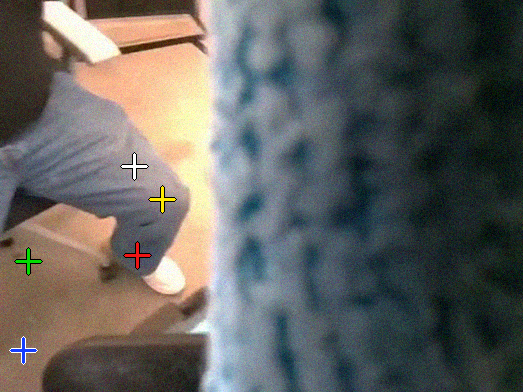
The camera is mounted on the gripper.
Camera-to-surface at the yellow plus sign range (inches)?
31.3
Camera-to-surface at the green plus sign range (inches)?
46.4
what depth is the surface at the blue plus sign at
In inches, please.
39.8
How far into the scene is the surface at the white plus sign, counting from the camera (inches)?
29.8
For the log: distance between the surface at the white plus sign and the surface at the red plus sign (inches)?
11.1
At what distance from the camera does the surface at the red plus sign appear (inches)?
36.7
